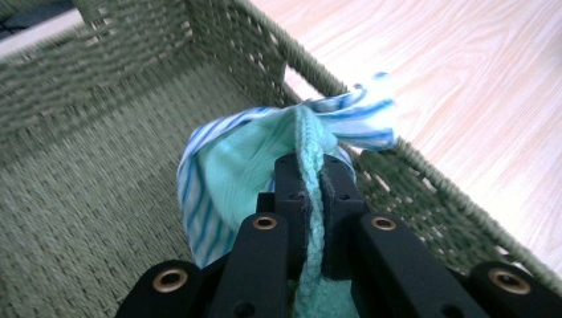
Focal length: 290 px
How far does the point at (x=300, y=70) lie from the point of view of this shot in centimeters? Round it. The point at (x=300, y=70) appears at a camera distance of 18 centimetres.
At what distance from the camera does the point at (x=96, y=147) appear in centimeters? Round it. Measured from the camera, the point at (x=96, y=147) is 26 centimetres away.
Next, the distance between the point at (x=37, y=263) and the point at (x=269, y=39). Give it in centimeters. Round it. In the real scene, the point at (x=37, y=263) and the point at (x=269, y=39) are separated by 24 centimetres, point to point.
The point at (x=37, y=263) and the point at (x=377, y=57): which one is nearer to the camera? Between the point at (x=37, y=263) and the point at (x=377, y=57), the one that comes first in depth is the point at (x=37, y=263).
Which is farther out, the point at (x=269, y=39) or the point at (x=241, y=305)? In terms of distance to the camera, between the point at (x=269, y=39) and the point at (x=241, y=305) the larger belongs to the point at (x=269, y=39).
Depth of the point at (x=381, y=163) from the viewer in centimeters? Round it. Looking through the camera, the point at (x=381, y=163) is about 18 centimetres away.
